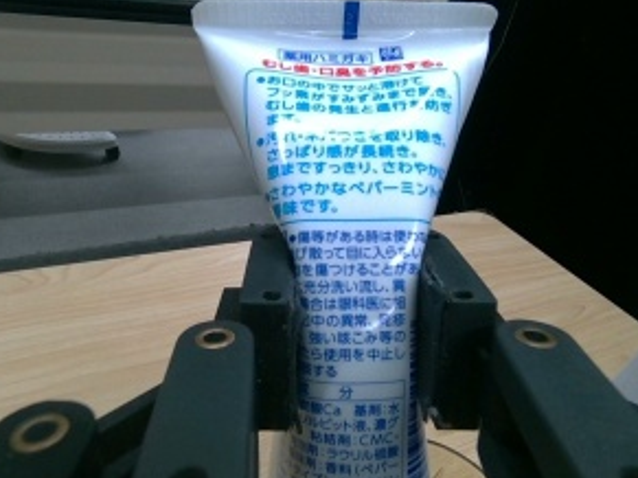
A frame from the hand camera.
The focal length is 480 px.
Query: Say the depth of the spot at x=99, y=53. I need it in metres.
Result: 1.125
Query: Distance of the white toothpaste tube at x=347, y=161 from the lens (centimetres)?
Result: 9.1
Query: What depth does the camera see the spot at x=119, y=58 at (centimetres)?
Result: 115.1
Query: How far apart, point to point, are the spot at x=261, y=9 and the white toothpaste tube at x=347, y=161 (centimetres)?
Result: 3.8
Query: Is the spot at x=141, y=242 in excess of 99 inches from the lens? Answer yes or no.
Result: no
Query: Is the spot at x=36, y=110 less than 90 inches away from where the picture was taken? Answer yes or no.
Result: yes
